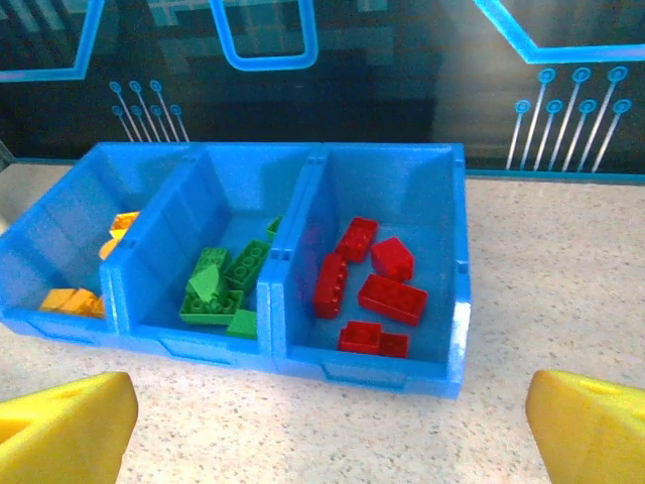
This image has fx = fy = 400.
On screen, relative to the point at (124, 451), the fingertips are higher.
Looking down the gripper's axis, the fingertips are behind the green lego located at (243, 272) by 0.317 metres.
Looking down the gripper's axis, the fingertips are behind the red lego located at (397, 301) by 0.260 metres.
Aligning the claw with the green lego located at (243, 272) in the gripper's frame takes 0.094 metres to the left and 0.151 metres down.
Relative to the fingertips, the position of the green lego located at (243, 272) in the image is higher.
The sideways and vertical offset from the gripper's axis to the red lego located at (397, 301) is 0.071 metres to the right and 0.151 metres down.
